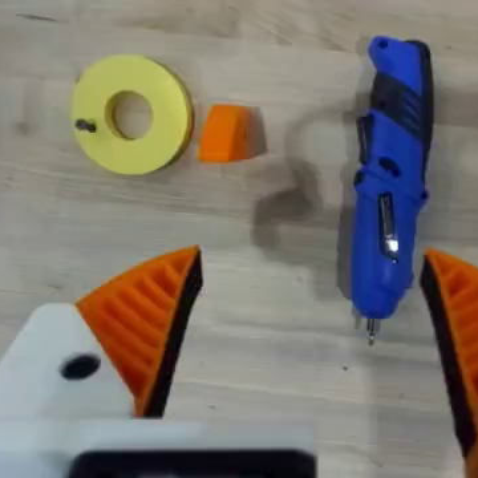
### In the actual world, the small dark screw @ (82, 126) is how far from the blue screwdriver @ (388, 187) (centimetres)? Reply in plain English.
Going straight from the small dark screw @ (82, 126) to the blue screwdriver @ (388, 187) covers 23.0 cm.

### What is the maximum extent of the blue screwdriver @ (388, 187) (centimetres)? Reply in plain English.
At its longest, the blue screwdriver @ (388, 187) measures roughly 20.1 cm.

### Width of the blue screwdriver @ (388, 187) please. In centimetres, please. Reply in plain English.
The blue screwdriver @ (388, 187) measures 5.3 cm across.

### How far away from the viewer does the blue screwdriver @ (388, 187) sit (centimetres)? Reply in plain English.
The distance between the lens and the blue screwdriver @ (388, 187) is 34.8 cm.

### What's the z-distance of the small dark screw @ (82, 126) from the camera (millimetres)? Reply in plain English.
The small dark screw @ (82, 126) is at a depth of 362 mm.

